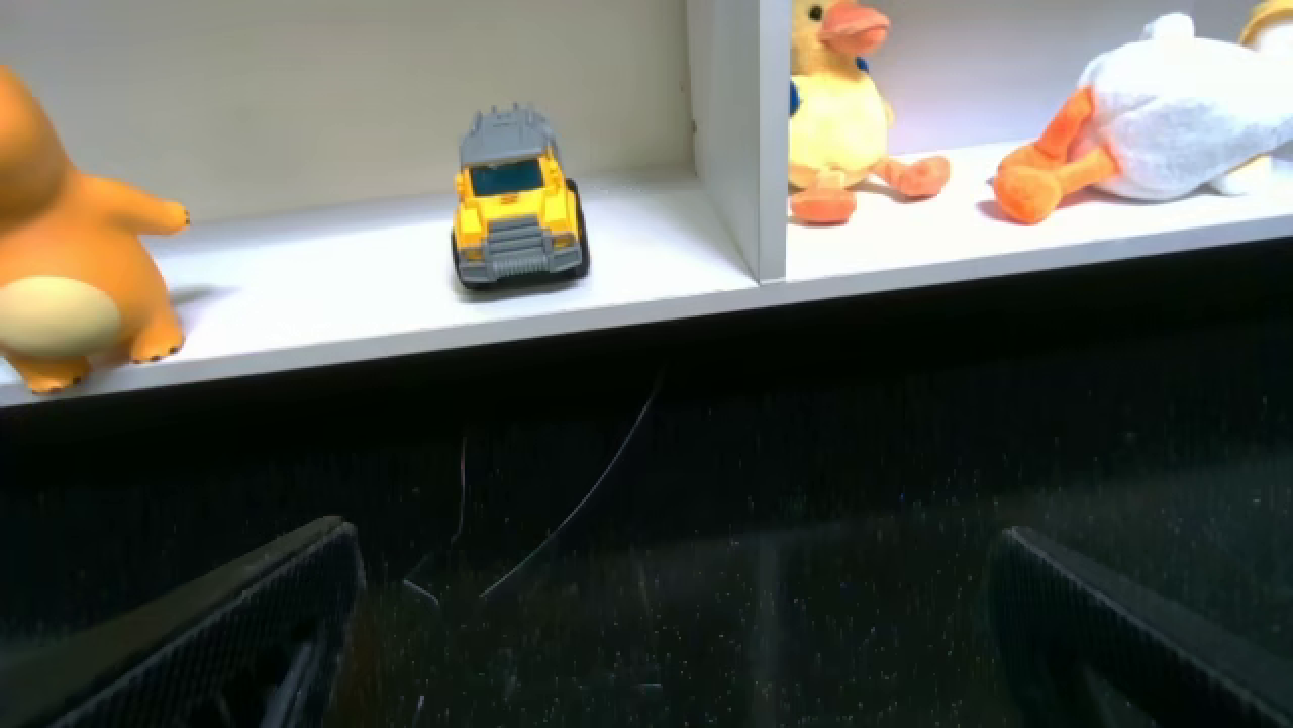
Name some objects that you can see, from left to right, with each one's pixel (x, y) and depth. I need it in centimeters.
- orange dinosaur figurine: [77, 278], 26.8 cm
- yellow toy truck: [518, 213], 29.1 cm
- yellow plush duck: [841, 124], 34.0 cm
- white plush duck: [1172, 112], 29.8 cm

